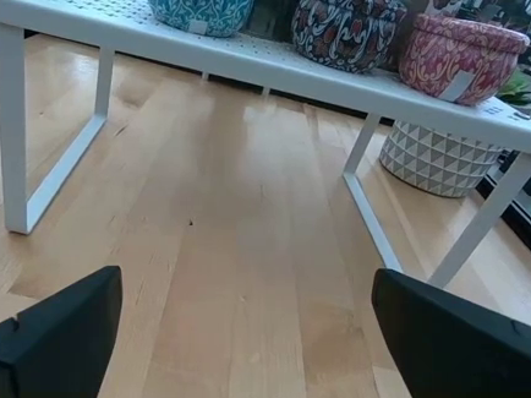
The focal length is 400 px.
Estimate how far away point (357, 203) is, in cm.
43.6
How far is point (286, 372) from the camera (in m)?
0.242
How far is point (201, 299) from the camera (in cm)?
27.5
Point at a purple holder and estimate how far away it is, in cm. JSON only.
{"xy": [459, 59], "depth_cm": 21.2}
